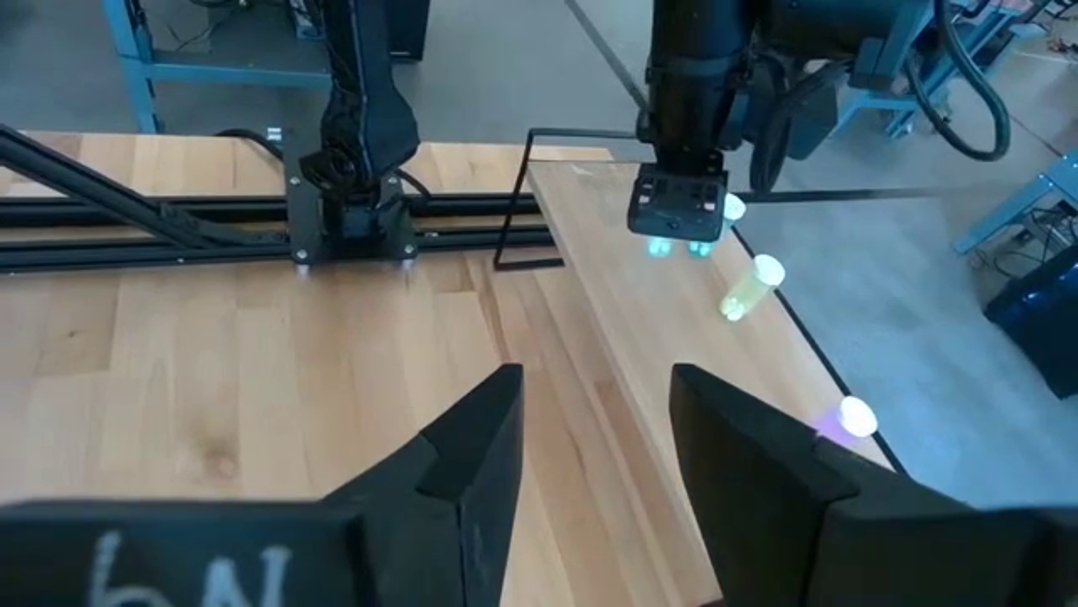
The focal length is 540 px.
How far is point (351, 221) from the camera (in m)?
0.550
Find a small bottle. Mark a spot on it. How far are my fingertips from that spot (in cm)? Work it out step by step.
Where the fingertips would meet: pixel (589, 389), depth ≈ 10.9 cm
Small bottle: pixel (758, 284), depth ≈ 44.0 cm
Ahead = object depth − fingertip depth = 44.0 − 10.9 = 33.1 cm
Right of the fingertips ≈ 17.1 cm
Down from the fingertips ≈ -3.0 cm
Total distance = √(ahead² + right² + down²) = √(33.1² + 17.1² + (-3.0)²) = 37.4 cm
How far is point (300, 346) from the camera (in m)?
0.505
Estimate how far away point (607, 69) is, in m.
3.004
